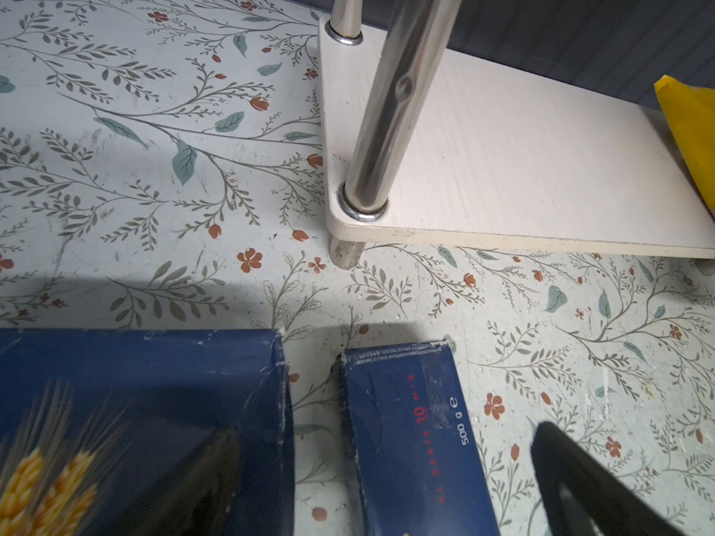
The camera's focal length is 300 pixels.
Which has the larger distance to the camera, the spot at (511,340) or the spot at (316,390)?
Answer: the spot at (511,340)
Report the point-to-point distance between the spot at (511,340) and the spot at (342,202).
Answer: 0.173 meters
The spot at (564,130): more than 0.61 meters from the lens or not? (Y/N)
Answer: N
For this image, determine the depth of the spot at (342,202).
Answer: 0.172 meters
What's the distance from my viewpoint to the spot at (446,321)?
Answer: 0.229 meters
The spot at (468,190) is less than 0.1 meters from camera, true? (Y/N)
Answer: N
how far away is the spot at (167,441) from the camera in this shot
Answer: 0.108 meters
